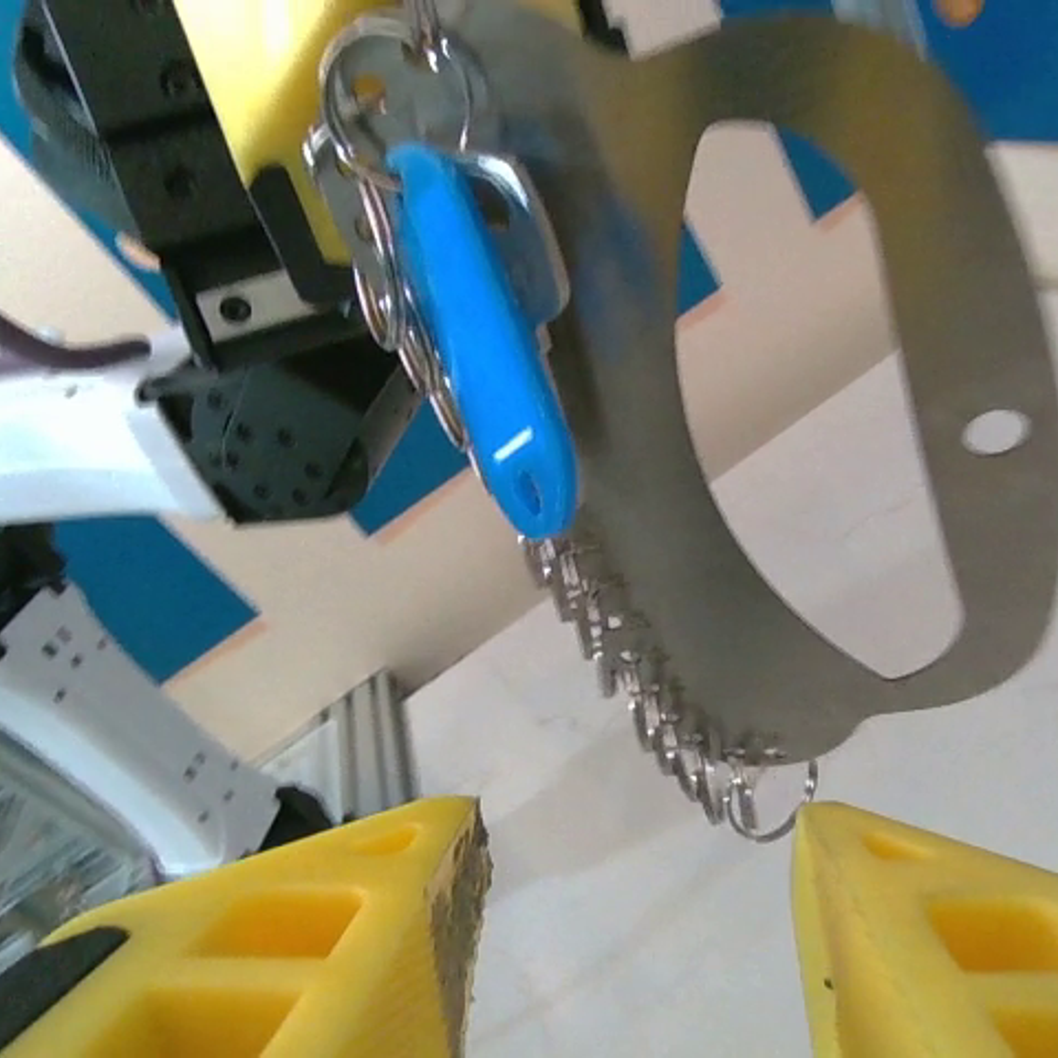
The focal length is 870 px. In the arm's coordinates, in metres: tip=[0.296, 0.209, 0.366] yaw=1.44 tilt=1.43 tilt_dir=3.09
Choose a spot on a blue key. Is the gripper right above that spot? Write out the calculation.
Blue key: pixel (479, 331)
Spot straight below the gripper: below the image
Offset right in the image: about 0.003 m
Offset up in the image: about 0.037 m
Image right, in the arm's axes = (cos(yaw), sin(yaw)) = (cos(1.44), sin(1.44)) = (0.130, 0.991)
Image up, in the arm's axes = (-sin(yaw), cos(yaw)) = (-0.991, 0.130)
Move = offset right * image right + offset up * image up = 0.003 * (0.130, 0.991) + 0.037 * (-0.991, 0.130) = (-0.036, 0.008) m
Goal = tip + move = (0.296, 0.209) + (-0.036, 0.008) = (0.260, 0.217) m
Distance to move = sqrt((-0.036)^2 + 0.008^2) = 0.037 m
Lined up (within 0.02 m)? 0.037 >= 0.02, so no
